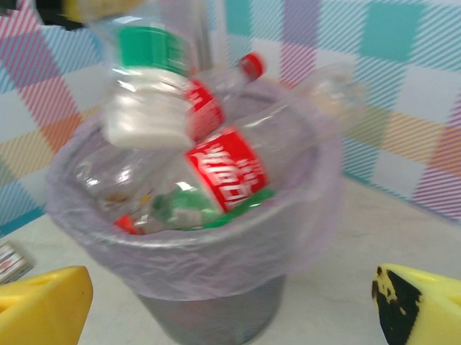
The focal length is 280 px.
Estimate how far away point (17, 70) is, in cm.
52.8
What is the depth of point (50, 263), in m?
0.523
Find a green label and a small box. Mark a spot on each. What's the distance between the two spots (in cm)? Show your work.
Green label: at (146, 46), depth ≈ 12.0 cm
Small box: at (15, 265), depth ≈ 50.4 cm
Offset across the image ≈ 41.0 cm
Depth offset = 50.4 - 12.0 = 38.4 cm
Straight-line distance = √(offset across the image² + depth offset²) = √(41.0² + 38.4²) = 56.2 cm
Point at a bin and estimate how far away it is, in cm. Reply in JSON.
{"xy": [209, 283], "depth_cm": 21.6}
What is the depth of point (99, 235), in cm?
20.7
